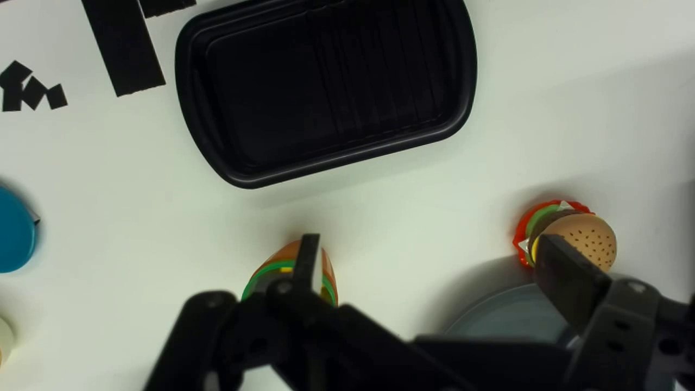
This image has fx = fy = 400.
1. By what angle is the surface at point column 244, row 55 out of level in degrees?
1°
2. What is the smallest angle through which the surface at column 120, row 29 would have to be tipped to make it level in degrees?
1°
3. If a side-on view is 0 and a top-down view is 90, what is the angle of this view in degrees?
76°
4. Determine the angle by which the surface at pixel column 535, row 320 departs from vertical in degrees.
88°
